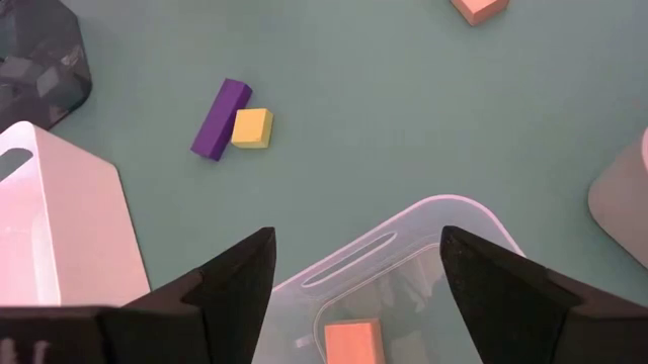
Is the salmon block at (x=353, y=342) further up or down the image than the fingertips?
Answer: Down.
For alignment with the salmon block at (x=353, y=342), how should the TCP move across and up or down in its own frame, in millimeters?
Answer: Right: 6mm, down: 98mm.
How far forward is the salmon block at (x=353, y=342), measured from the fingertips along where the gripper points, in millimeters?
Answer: About 51mm.
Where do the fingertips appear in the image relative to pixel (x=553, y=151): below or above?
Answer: Below.
